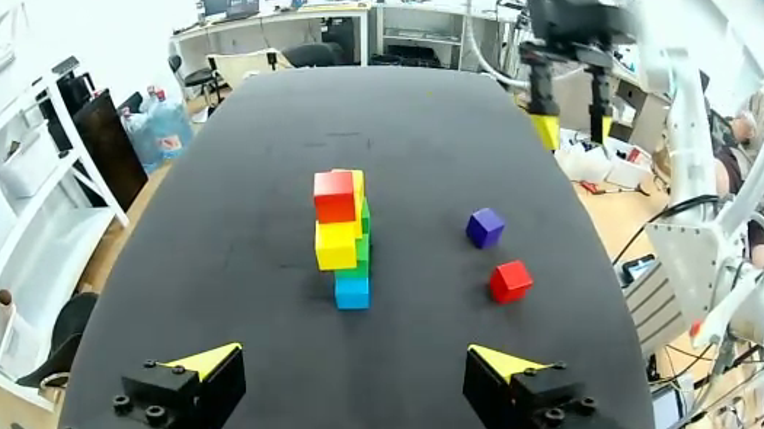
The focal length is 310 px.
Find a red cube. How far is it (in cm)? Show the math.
Position in the image: (333, 186)
Opposite edges: (332, 171), (335, 222)
Size in the image = √((335 − 332)² + (222 − 171)²) = 51 px
Physical size ≈ 4.0 cm
Depth = focal length × physical size ÷ size in the image = 310 × 4.0 ÷ 51 = 24.3 cm
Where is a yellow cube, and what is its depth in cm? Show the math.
Position in the image: (333, 245)
Opposite edges: (335, 224), (335, 269)
Size in the image = 269 − 224 = 45 px
Physical size ≈ 3.6 cm
Depth = focal length × physical size ÷ size in the image = 310 × 3.6 ÷ 45 = 24.8 cm
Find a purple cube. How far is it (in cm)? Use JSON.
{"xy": [486, 227], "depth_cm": 31.4}
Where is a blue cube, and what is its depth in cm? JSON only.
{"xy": [354, 295], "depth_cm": 27.6}
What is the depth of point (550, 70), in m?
0.21
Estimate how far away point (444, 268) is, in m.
0.32
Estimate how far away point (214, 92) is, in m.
2.24
